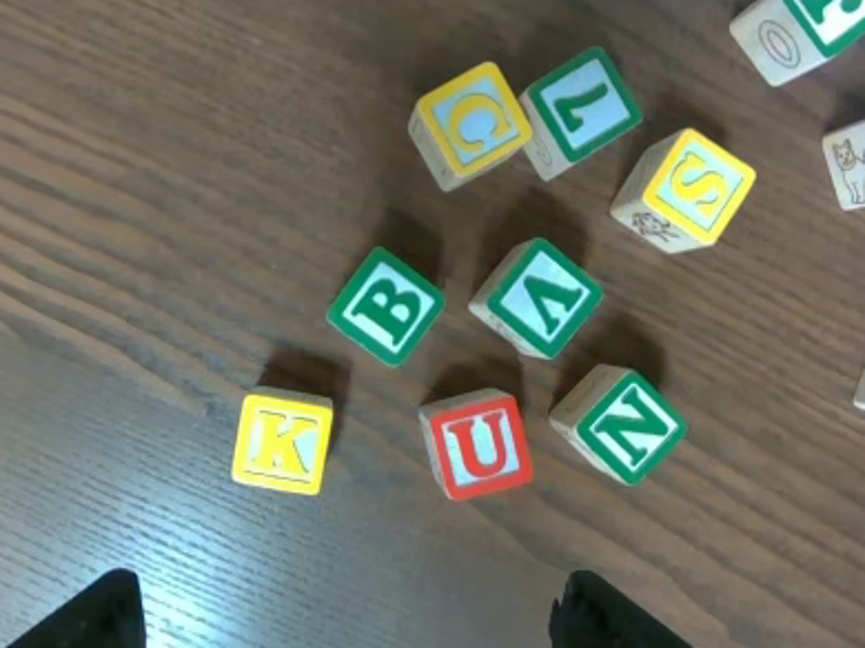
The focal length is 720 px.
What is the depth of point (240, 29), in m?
0.264
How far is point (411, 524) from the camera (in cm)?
27.4
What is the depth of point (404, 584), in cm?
27.5
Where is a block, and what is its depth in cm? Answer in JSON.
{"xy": [540, 298], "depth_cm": 24.0}
